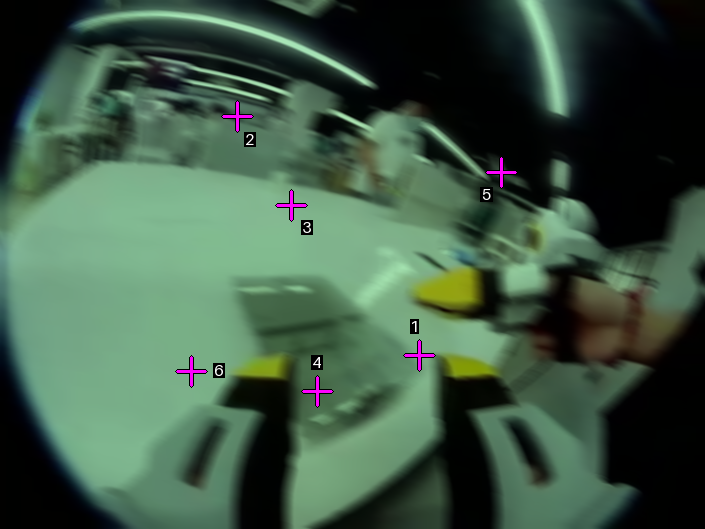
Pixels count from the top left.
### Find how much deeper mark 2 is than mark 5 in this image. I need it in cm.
About 247.1 cm.

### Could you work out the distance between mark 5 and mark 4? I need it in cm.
About 224.6 cm.

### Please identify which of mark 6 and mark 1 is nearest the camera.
Mark 6.

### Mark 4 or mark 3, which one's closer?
Mark 4.

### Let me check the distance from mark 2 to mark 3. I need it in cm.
About 538.4 cm.

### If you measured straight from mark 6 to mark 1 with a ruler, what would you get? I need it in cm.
About 33.1 cm.

